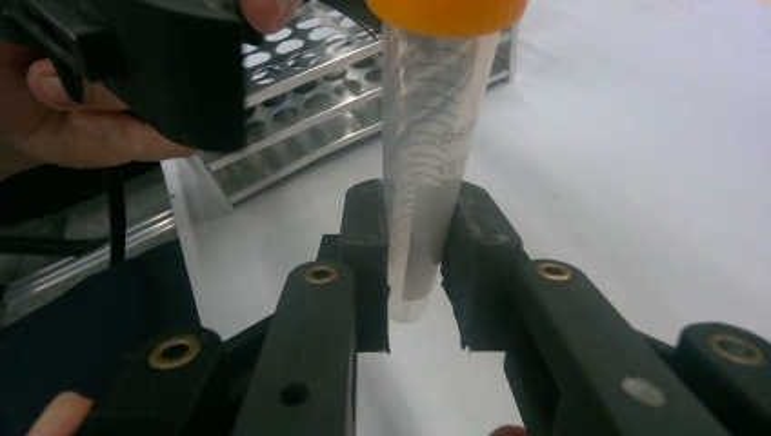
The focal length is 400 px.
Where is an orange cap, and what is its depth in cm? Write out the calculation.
Location: (440, 22)
Opposite edges: (382, 18), (519, 18)
Size in the image = 519 - 382 = 137 px
Actual size ~ 1.9 cm
Depth = focal length * actual size / size in the image = 400 * 1.9 / 137 = 5.5 cm
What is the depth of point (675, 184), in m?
0.226
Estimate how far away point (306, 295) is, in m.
0.067
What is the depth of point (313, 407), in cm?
4.6
